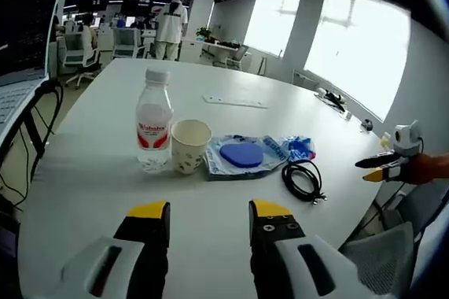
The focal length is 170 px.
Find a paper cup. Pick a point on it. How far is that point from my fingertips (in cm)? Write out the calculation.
Where the fingertips would meet: at (206, 193), depth: about 12.4 cm
Paper cup: at (192, 134), depth: about 30.4 cm
Ahead = object depth - fingertip depth = 30.4 - 12.4 = 18.0 cm
Right of the fingertips: about -3.0 cm
Down from the fingertips: about -4.0 cm
Straight-line distance = sqrt(ahead^2 + right^2 + down^2) = sqrt(18.0^2 + (-3.0)^2 + (-4.0)^2) = 18.7 cm
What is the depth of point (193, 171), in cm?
29.7
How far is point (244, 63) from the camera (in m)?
3.482
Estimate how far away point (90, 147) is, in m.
0.279
